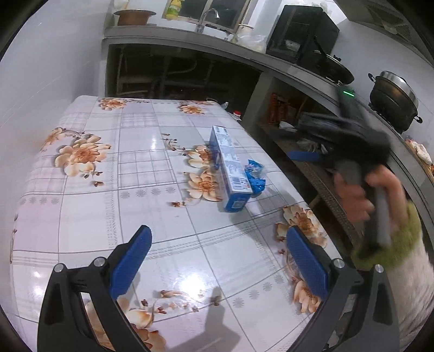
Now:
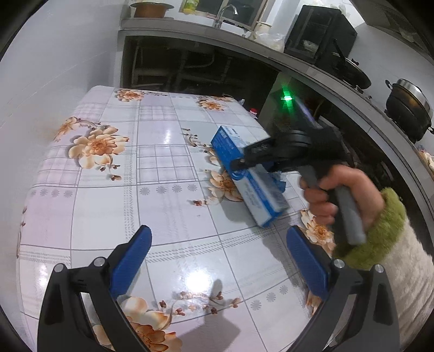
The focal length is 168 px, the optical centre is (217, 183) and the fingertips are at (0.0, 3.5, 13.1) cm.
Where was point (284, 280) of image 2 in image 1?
[267, 277]
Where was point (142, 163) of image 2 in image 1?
[123, 169]
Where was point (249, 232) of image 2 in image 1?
[228, 231]
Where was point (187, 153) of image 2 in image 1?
[166, 157]
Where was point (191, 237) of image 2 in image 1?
[169, 237]
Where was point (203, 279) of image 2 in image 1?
[183, 278]
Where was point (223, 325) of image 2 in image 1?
[206, 323]
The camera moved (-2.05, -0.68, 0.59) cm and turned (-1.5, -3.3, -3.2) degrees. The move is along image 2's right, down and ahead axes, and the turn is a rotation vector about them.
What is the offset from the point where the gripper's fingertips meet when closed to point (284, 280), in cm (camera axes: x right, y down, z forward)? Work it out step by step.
Same point in image 1: (267, 277)
Lens distortion: too large to triangulate
Estimated depth ≈ 19.5 cm
Right of the camera ≈ 9.6 cm
Down from the camera ≈ 13.8 cm
Offset = (right, down, depth) - fingertips = (9.6, 13.8, 19.5) - (0.0, 3.5, 13.1) = (9.6, 10.3, 6.4) cm
If I closed now, would that point be between the fingertips? no
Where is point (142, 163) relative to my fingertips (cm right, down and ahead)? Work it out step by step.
Same point in image 1: (123, 169)
Lens distortion: too large to triangulate
Estimated depth ≈ 26.1 cm
Right of the camera ≈ -12.5 cm
Down from the camera ≈ -3.4 cm
Offset = (right, down, depth) - fingertips = (-12.5, -3.4, 26.1) - (0.0, 3.5, 13.1) = (-12.5, -6.9, 13.0) cm
If I closed now, would that point be between the fingertips? no
